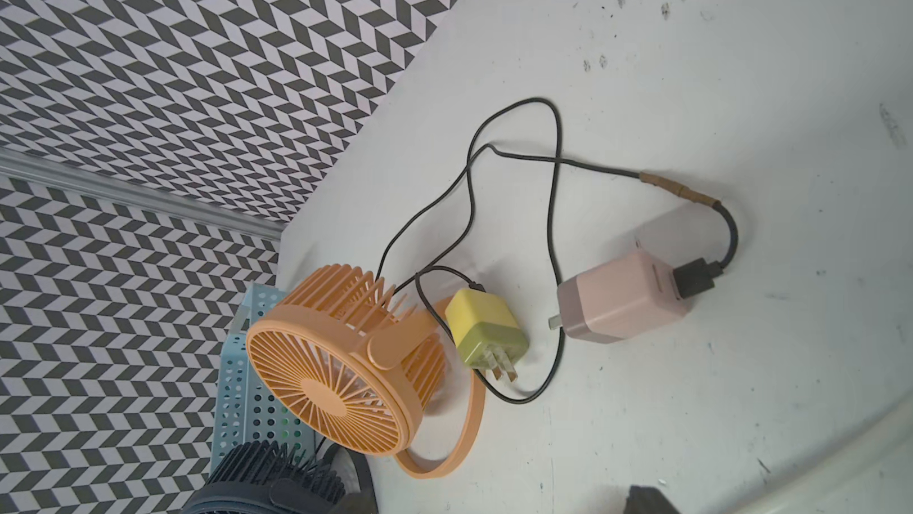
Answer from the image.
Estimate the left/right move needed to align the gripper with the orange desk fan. left by 6.7 cm
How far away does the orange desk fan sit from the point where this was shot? 21.7 cm
